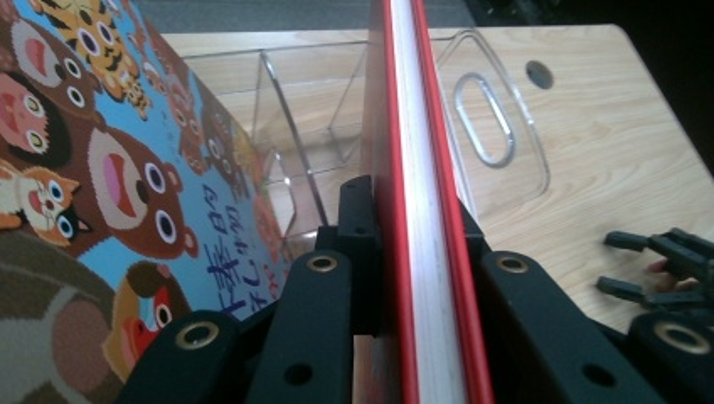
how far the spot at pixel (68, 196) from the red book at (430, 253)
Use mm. 83
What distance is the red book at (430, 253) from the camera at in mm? 72
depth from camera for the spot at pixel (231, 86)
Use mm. 256
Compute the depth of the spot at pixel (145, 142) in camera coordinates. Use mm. 130
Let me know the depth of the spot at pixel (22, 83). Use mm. 83
